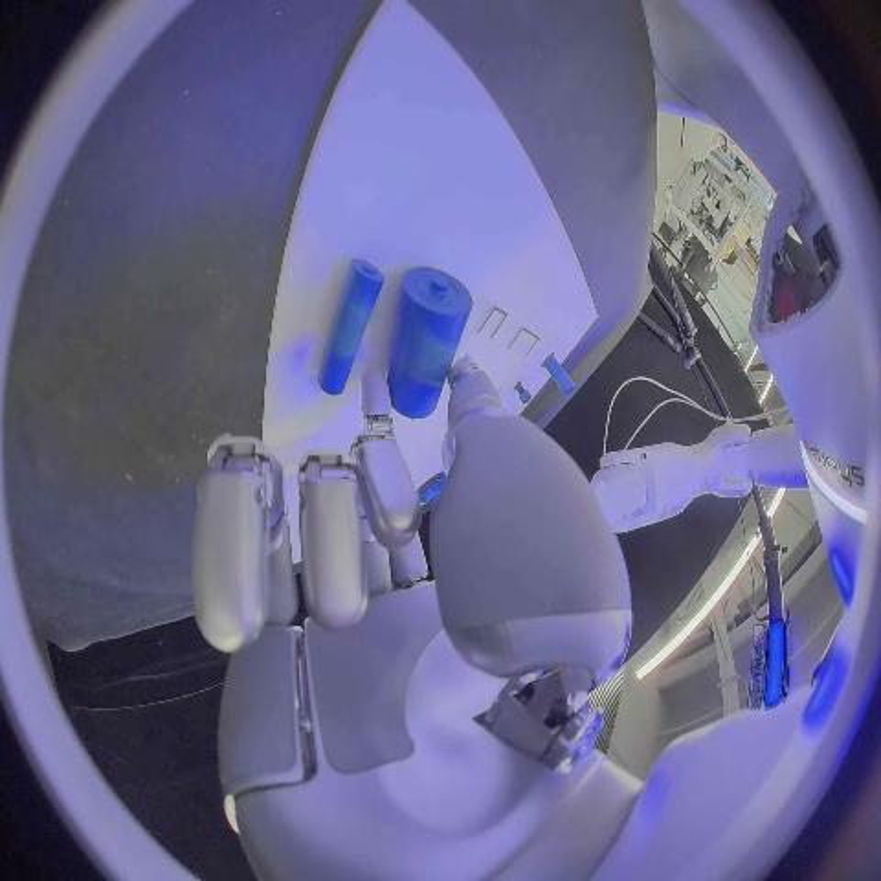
[request] Depth estimate for the thin blue rod, please. [inches] Format: JSON
[reply] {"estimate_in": 3.6}
